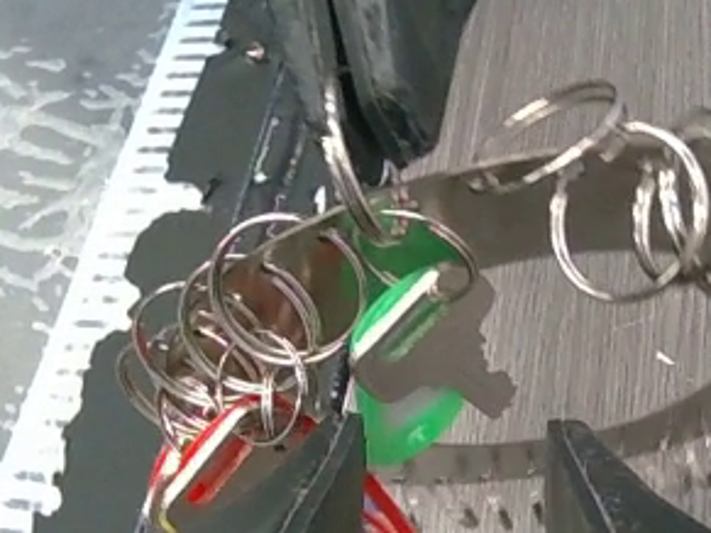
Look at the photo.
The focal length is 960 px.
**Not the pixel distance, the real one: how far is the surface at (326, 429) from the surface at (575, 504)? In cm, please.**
It's about 4 cm.

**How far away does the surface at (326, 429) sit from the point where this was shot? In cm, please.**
The depth is 14 cm.

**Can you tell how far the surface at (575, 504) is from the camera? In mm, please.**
117 mm from the camera.

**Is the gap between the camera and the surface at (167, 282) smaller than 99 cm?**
Yes.

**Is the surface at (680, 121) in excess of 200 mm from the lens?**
Yes.

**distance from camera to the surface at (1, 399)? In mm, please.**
The surface at (1, 399) sits about 397 mm away.

